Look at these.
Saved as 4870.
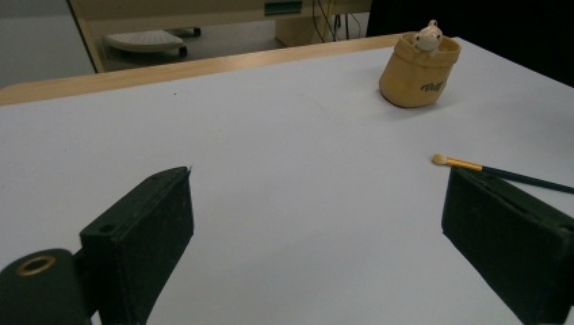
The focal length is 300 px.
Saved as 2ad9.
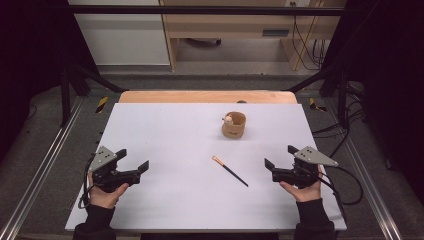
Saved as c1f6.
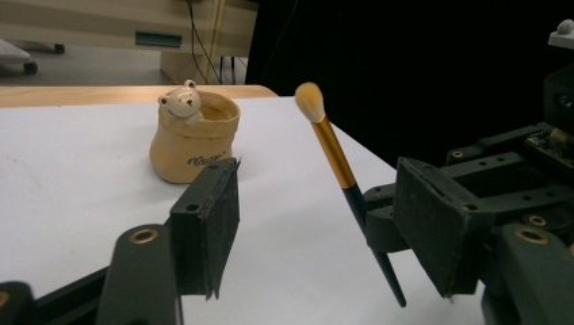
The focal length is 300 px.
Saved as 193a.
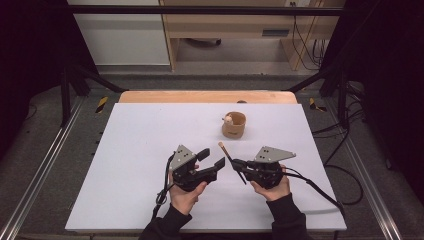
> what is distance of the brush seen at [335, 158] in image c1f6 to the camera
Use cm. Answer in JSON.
{"result_cm": 12.2}
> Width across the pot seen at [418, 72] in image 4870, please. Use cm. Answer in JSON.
{"result_cm": 7.4}
